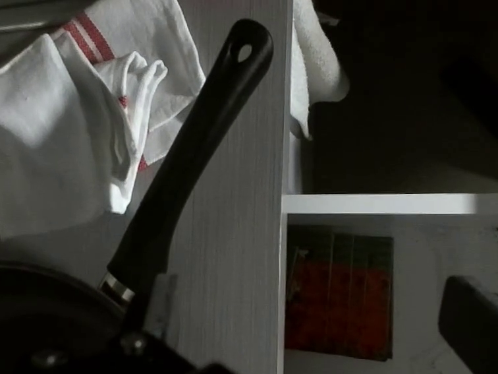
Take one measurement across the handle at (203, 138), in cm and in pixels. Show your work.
Real size ~ 19.5 cm
Opposite edges: (119, 301), (262, 26)
Size in the image = sqrt((262 - 119)**2 + (301 - 26)**2) = 310 px
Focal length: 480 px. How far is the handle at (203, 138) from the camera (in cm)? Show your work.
Depth = focal length * real size / size in the image = 480 * 19.5 / 310 = 30.2 cm
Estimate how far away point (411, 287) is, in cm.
48.5
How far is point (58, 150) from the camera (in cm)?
35.4
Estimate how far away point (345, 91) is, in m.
0.804
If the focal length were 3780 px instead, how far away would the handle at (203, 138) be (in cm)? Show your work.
Depth = focal length * real size / size in the image = 3780 * 19.5 / 310 = 237.8 cm
